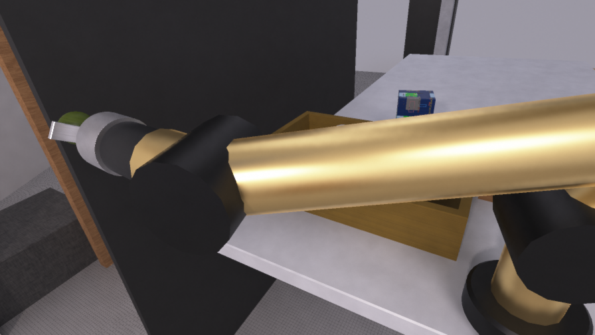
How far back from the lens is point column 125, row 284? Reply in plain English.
Looks like 79 cm.
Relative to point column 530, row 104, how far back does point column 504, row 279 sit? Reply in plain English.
That's about 10 cm.
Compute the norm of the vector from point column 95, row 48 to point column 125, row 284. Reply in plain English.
56 cm or so.
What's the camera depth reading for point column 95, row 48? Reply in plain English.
Approximately 61 cm.
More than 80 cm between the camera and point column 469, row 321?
no
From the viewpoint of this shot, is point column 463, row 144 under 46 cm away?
yes
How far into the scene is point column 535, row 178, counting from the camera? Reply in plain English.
21 cm.
